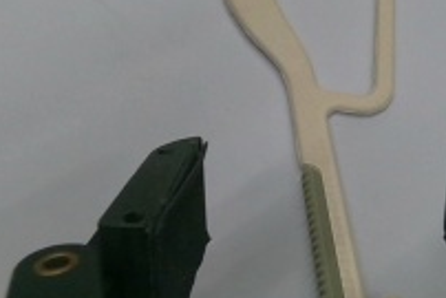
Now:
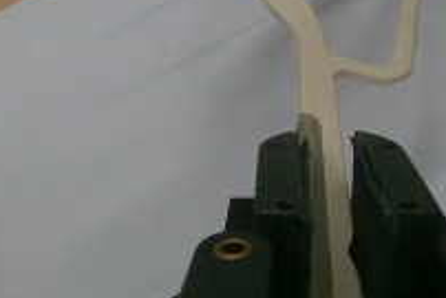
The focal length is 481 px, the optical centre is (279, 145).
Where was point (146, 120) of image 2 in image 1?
[13, 58]
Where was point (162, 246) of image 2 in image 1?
[34, 236]
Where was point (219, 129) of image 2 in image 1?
[120, 72]
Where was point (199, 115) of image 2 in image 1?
[91, 53]
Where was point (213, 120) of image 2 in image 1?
[110, 60]
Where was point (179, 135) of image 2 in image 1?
[62, 80]
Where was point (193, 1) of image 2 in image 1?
out of view
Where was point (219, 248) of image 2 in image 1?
on the gripper
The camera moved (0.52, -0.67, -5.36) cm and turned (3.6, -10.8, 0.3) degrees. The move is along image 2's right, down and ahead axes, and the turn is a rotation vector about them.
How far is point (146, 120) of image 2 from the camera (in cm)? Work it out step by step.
Same point in image 1: (13, 58)
Lens distortion: small
Without the rotation = (13, 58) rotated by (-3.6, 10.8, -0.3) degrees = (123, 96)
Disparity in y = 96 − 120 = -24 px
Pixels from centre = 96 − 145 = -49 px
Depth = (focal length × move down − pixels from centre × move ahead) ÷ disparity = (481 × (-0.67) − (-49) × (-5.36)) ÷ (-24) = (-322.27 − 262.64) ÷ (-24) = -584.91 ÷ (-24) = 24.4 cm
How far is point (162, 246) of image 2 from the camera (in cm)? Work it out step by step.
Same point in image 1: (34, 236)
Lens distortion: small
Without the rotation = (34, 236) rotated by (-3.6, 10.8, -0.3) degrees = (137, 261)
Disparity in x = 137 − 162 = -25 px
Pixels from centre = 137 − 279 = -142 px
Depth = (focal length × move right − pixels from centre × move ahead) ÷ disparity = (481 × 0.52 − (-142) × (-5.36)) ÷ (-25) = (250.12 − 761.12) ÷ (-25) = -511 ÷ (-25) = 20.4 cm
